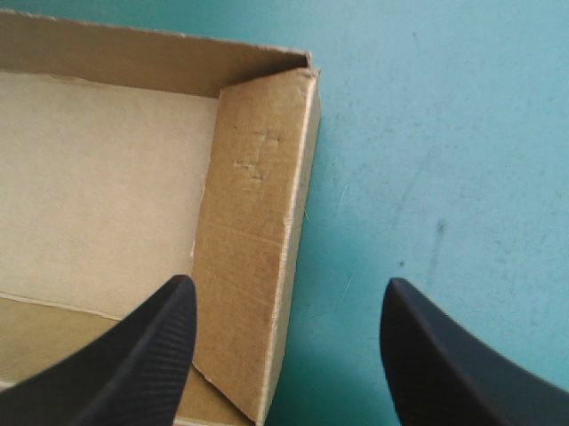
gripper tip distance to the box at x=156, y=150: 23.8 cm
